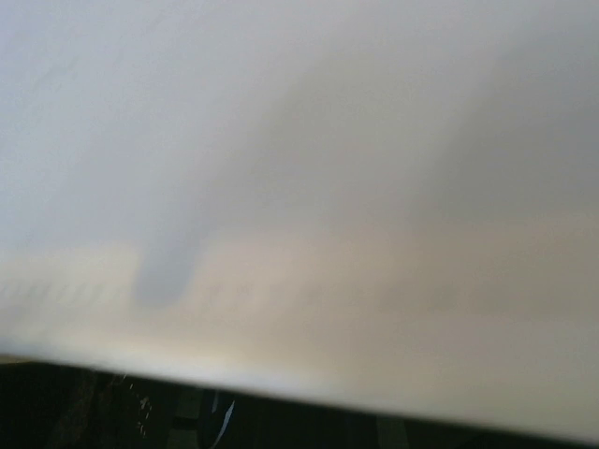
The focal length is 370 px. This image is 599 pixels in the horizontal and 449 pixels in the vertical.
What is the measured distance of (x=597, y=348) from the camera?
4.3cm
